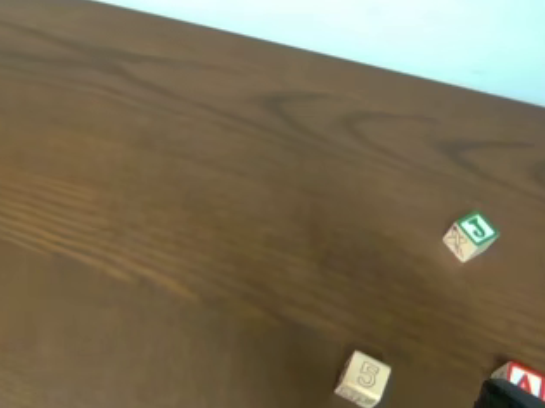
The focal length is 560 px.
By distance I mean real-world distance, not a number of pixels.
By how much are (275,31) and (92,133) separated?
27.6 centimetres

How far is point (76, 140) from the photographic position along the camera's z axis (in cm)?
56.0

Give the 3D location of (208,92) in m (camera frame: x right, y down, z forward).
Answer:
(-0.072, -0.124, 0.623)

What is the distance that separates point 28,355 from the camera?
43.1cm

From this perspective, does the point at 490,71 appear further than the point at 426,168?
Yes

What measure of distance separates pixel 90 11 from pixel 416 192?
17.38 inches

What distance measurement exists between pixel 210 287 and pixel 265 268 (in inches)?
2.11

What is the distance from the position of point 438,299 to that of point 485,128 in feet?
0.75

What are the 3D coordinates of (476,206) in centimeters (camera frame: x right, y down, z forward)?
(20.0, 0.3, 58.5)

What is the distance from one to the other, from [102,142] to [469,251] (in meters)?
0.37

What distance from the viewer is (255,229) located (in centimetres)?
53.1

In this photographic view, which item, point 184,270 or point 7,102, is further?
point 7,102

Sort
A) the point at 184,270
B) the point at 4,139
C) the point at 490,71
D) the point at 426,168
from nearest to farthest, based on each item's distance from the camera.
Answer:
the point at 184,270
the point at 4,139
the point at 426,168
the point at 490,71

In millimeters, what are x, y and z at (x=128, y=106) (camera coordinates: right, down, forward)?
(-156, -106, 596)

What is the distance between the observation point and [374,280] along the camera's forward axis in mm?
519

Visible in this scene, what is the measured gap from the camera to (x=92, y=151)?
0.56m

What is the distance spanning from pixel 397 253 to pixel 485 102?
0.801 feet

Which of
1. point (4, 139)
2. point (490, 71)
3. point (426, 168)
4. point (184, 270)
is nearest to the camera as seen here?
point (184, 270)

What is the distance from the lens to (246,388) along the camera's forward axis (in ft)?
1.46

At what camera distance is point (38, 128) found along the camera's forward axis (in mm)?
561

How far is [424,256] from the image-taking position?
54.2cm

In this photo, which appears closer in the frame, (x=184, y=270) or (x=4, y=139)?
(x=184, y=270)

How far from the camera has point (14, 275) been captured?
467mm
